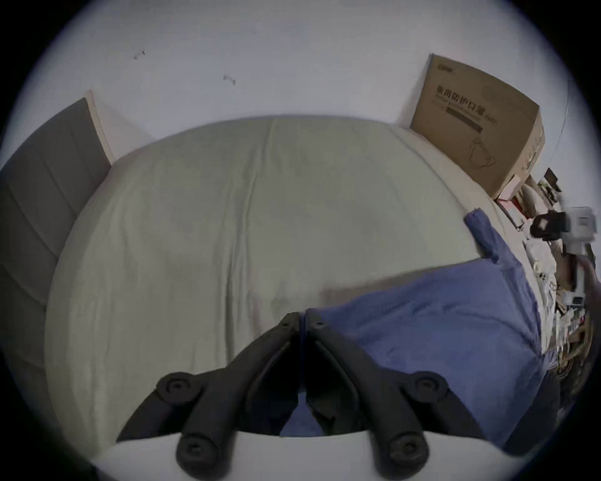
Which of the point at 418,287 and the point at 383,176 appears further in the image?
the point at 383,176

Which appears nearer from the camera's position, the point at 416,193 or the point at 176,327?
the point at 176,327

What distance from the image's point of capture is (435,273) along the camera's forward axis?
0.205m

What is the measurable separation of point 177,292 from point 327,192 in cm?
26.7

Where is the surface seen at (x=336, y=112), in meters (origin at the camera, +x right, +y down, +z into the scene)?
(0.154, -0.561, 0.638)

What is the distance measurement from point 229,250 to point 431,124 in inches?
41.26

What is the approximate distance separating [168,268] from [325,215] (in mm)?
231

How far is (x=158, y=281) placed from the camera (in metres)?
0.177

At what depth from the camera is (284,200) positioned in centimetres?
27.1

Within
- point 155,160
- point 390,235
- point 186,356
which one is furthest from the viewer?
point 155,160

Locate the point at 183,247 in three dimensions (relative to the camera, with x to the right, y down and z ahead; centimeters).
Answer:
(-15.9, 0.8, 20.9)

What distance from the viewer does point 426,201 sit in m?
0.308

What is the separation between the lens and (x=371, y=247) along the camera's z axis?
22.8cm

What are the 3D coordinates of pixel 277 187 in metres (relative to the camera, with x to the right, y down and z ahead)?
(-0.039, -0.091, 0.289)

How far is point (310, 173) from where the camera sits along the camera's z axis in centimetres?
32.1

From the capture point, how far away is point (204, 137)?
1.437 ft

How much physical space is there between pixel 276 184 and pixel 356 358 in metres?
0.282

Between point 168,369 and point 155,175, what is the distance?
1.351ft

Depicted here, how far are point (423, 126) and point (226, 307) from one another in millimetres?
1116

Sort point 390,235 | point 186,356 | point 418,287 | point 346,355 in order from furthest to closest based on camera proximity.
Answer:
point 390,235, point 418,287, point 186,356, point 346,355

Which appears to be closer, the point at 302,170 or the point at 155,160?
the point at 302,170

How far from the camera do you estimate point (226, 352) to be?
0.143 m

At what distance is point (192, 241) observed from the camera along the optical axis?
216 mm
